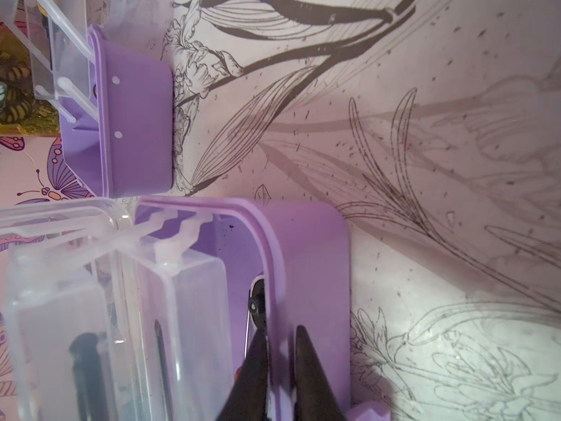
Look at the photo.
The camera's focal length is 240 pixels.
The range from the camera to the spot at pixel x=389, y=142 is 12.2 centimeters.
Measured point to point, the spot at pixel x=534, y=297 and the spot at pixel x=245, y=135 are 18.6 centimeters apart.
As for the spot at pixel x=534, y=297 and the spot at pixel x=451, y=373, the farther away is the spot at pixel x=451, y=373.
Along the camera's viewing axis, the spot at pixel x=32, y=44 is 32.7 centimeters out.
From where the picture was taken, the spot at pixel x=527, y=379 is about 9.8 centimeters away.
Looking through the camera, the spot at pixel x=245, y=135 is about 19.4 centimeters away.
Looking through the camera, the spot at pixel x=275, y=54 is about 16.3 centimeters away.
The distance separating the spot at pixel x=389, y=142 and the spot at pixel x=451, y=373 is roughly 10.9 centimeters.
